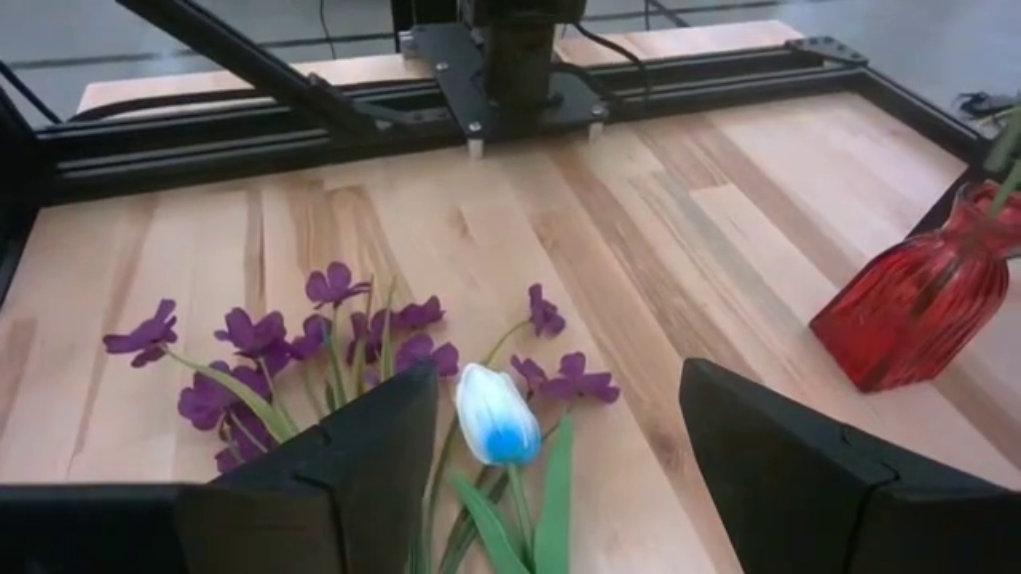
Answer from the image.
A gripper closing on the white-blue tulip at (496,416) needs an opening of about 32 millimeters.
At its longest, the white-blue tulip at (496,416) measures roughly 53 millimeters.
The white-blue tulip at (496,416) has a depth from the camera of 226 millimeters.
